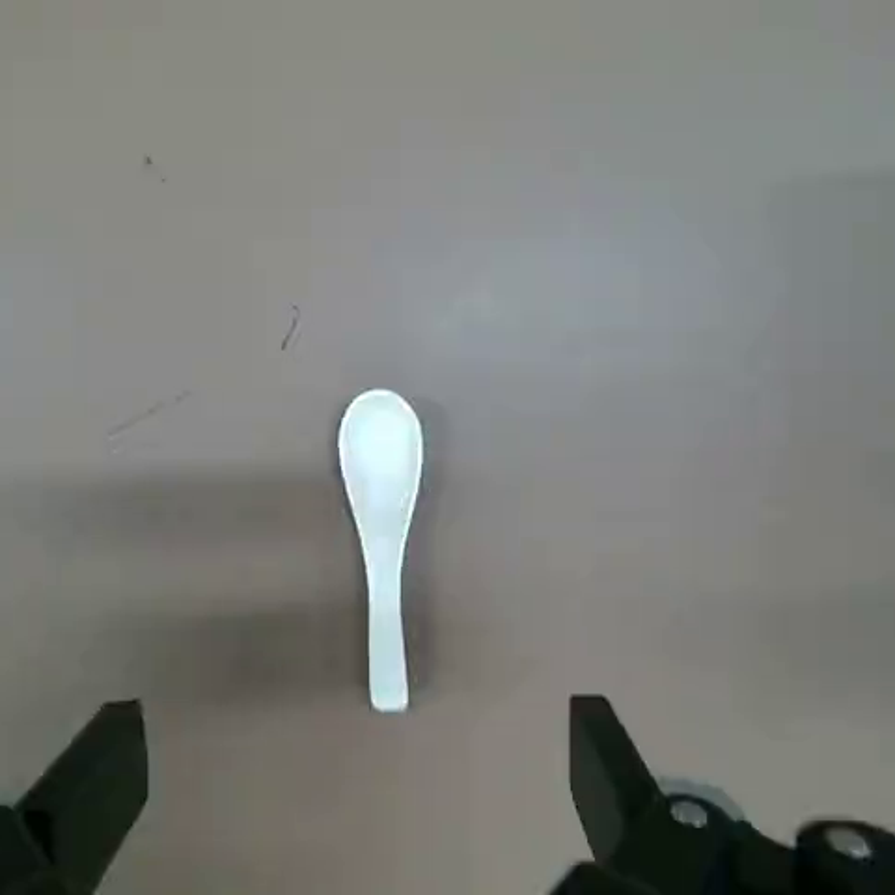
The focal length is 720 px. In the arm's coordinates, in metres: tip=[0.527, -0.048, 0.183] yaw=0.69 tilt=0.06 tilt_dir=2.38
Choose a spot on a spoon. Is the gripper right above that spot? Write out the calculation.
Spoon: at (377, 429)
Spot straight below the gripper: (388, 553)
Error right in the image ≈ -0.004 m
Error up in the image ≈ 0.055 m
Image right, in the arm's axes = (cos(yaw), sin(yaw)) = (cos(0.69), sin(0.69)) = (0.771, 0.637)
Image up, in the arm's axes = (-sin(yaw), cos(yaw)) = (-0.637, 0.771)
Move = error right × image right + error up × image up = -0.004 × (0.771, 0.637) + 0.055 × (-0.637, 0.771) = (-0.038, 0.040) m
Target = tip + move = (0.527, -0.048) + (-0.038, 0.040) = (0.489, -0.008) m
Length of the move = √((-0.038)² + 0.040²) = 0.055 m
Lined up (within 0.02 m)? 0.055 ≥ 0.02, so no
